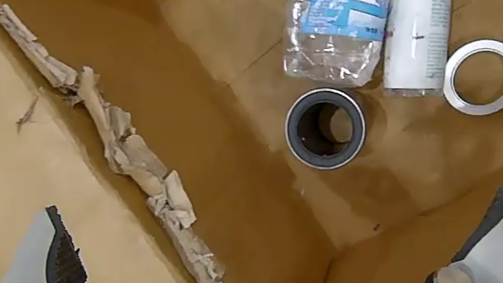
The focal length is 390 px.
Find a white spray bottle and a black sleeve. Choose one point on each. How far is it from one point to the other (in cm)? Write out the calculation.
White spray bottle: pixel (420, 2), depth ≈ 23.3 cm
Black sleeve: pixel (295, 132), depth ≈ 24.8 cm
Offset across the image ≈ 11.1 cm
Depth offset = 24.8 - 23.3 = 1.5 cm
Total distance = √(offset across the image² + depth offset²) = √(11.1² + 1.5²) = 11.2 cm
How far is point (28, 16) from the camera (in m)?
0.20
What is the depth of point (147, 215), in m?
0.20
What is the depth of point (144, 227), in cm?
19.4
